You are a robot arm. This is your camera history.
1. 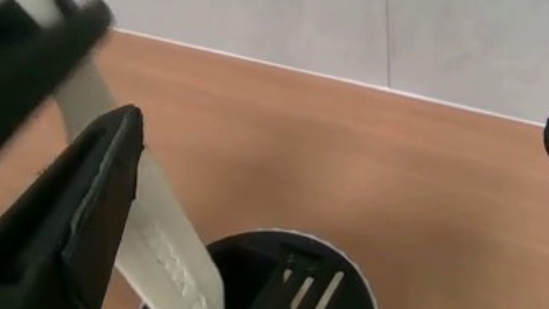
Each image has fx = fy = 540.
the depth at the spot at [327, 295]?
12.8 inches
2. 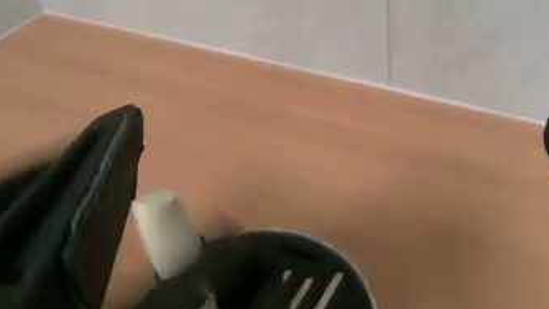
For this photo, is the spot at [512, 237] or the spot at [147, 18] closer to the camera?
the spot at [512, 237]
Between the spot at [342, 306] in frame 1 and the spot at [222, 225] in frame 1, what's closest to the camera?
the spot at [342, 306] in frame 1
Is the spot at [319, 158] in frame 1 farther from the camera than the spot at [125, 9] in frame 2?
no
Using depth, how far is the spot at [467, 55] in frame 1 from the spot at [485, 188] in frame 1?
6.5 inches
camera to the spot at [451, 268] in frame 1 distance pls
21.9 inches
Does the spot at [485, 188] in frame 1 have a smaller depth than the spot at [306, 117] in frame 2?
yes
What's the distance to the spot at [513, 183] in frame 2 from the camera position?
24.6 inches
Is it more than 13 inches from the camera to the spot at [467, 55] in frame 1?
yes
